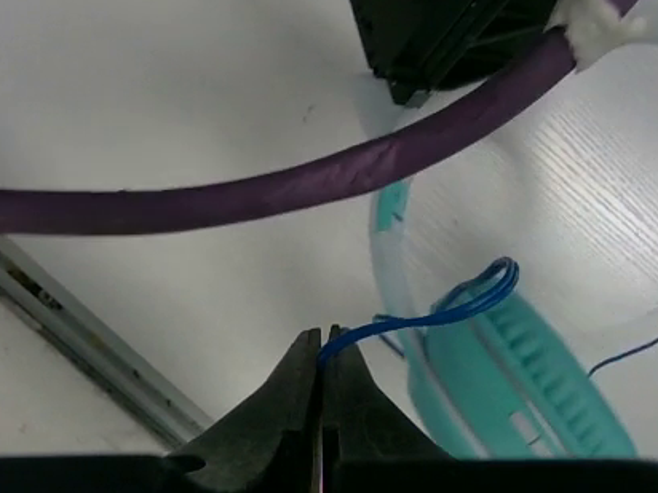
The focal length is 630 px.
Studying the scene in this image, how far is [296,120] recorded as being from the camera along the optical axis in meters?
0.394

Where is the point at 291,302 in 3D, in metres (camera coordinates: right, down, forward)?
(-0.024, 0.035, 0.402)

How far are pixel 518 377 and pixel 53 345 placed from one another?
312 mm

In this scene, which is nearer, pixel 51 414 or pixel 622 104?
pixel 622 104

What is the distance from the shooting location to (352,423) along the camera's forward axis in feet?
0.285

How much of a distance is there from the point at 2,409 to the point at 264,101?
26.1 cm

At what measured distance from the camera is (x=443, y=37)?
182 millimetres

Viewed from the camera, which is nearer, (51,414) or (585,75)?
(585,75)

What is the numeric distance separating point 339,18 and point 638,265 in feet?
0.796

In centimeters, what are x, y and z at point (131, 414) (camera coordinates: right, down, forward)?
(-12.8, 10.9, 41.0)

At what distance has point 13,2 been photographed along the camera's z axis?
395 millimetres

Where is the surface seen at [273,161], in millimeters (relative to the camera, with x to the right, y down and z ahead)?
(-34, -53, 396)

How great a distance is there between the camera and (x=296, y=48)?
391 mm

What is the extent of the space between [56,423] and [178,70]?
239mm

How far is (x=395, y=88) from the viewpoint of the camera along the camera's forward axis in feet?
0.630

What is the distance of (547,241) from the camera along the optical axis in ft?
1.288

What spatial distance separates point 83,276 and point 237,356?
0.361ft

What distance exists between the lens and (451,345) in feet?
0.731

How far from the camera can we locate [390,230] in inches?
10.23

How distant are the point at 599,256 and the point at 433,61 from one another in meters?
0.253
